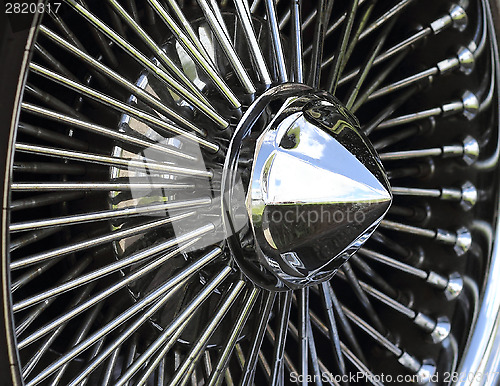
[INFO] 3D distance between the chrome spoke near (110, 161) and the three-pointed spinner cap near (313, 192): 4.4 inches.
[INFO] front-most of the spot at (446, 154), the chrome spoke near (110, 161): The chrome spoke near (110, 161).
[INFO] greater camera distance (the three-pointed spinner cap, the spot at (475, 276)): The spot at (475, 276).
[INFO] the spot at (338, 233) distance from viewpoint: 22.6 inches.
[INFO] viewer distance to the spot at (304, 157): 22.2 inches.
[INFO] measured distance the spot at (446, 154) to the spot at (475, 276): 3.6 inches.
